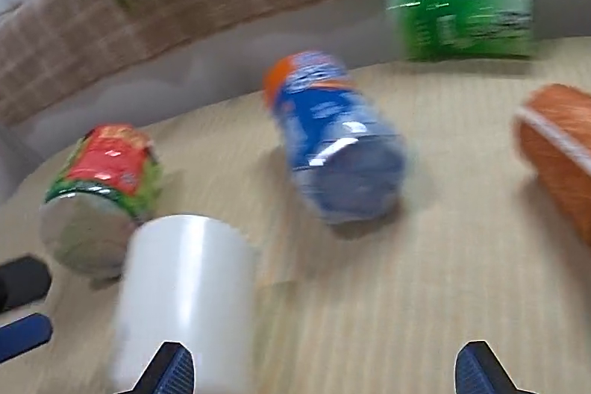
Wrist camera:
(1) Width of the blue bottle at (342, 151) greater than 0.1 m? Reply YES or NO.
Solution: NO.
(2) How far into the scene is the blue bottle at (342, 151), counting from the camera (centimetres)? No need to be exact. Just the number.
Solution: 23
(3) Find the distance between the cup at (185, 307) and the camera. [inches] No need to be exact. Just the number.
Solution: 7
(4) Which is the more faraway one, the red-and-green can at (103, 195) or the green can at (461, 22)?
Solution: green can
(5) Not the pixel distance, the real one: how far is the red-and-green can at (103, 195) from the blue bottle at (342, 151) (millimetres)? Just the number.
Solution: 157
